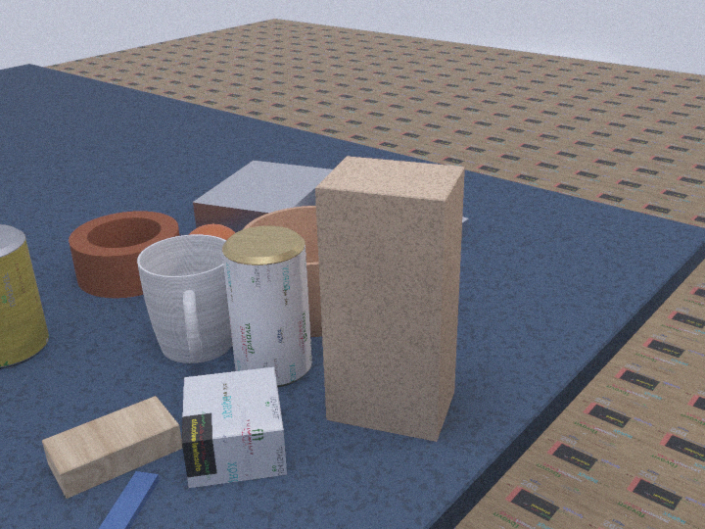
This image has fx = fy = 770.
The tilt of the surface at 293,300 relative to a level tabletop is 90 deg.
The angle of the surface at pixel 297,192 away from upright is 90 deg.
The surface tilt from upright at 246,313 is 0 deg.
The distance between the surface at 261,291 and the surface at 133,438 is 14.2 centimeters.
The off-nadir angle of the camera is 63 deg.
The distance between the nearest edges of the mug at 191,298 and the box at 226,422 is 4.0 centimeters.
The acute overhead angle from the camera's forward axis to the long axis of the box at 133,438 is 55 deg.
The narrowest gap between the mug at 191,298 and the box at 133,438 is 4.8 centimeters.
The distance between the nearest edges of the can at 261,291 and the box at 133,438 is 7.5 centimeters.
